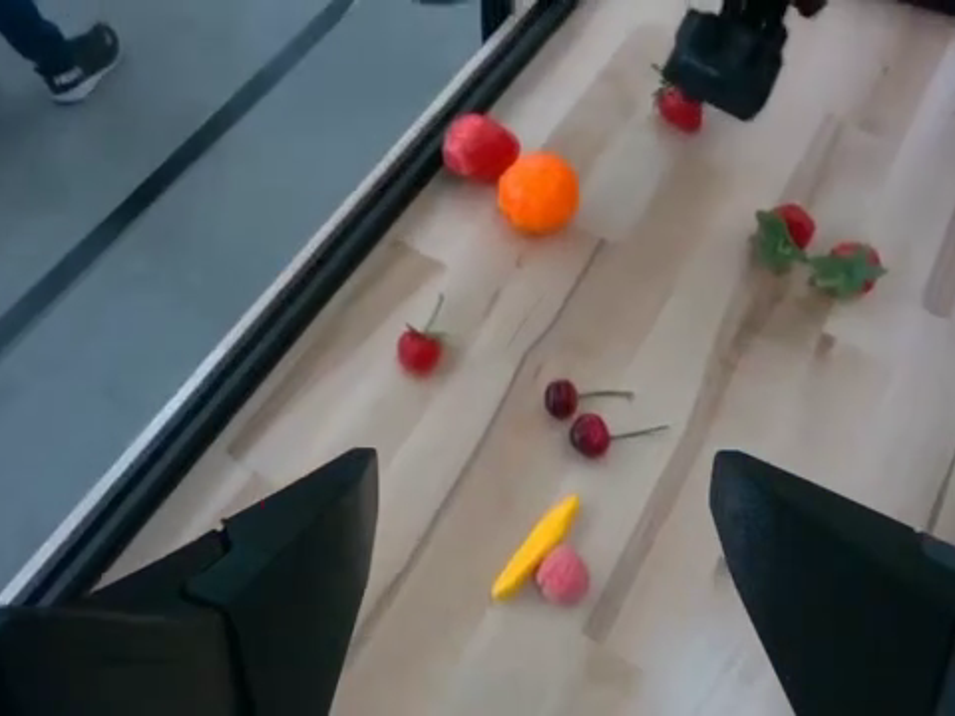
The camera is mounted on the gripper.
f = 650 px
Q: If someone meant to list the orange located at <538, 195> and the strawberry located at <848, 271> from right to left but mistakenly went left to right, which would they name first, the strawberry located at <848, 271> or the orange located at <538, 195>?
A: The orange
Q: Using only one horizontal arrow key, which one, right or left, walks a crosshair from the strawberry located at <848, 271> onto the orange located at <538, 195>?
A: Left
